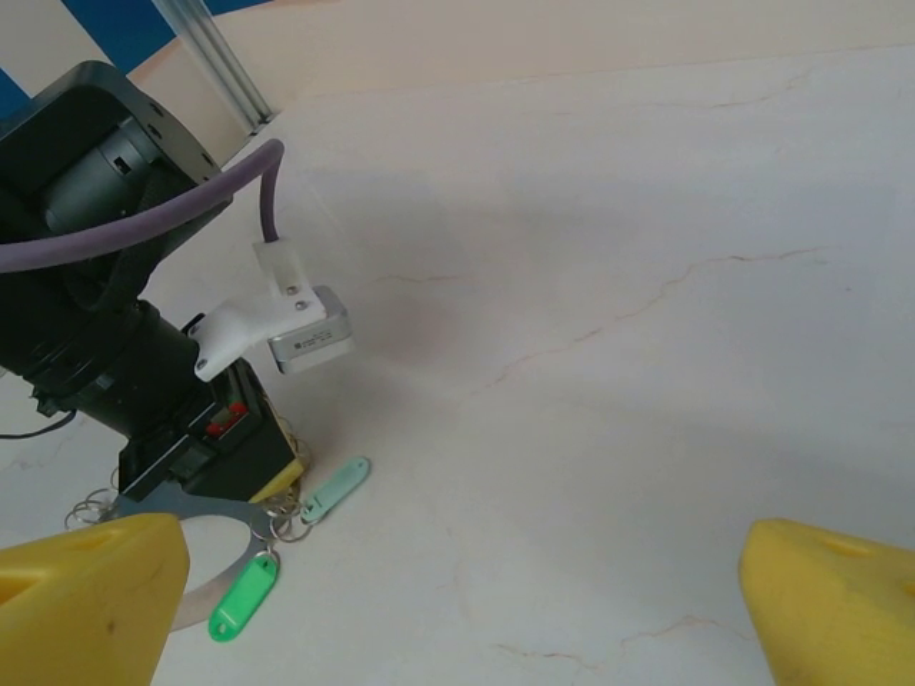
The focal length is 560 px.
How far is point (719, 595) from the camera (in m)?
0.232
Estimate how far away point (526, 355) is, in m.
0.350
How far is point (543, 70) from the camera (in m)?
0.567
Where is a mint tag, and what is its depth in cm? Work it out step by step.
Location: (336, 488)
Edges: (302, 519), (367, 460)
Apparent size = √((367 - 302)² + (519 - 460)²) = 88 px
Real size ≈ 5.1 cm
Depth = focal length × real size / apparent size = 560 × 5.1 / 88 = 32.5 cm
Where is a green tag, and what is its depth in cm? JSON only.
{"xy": [242, 598], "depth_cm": 30.8}
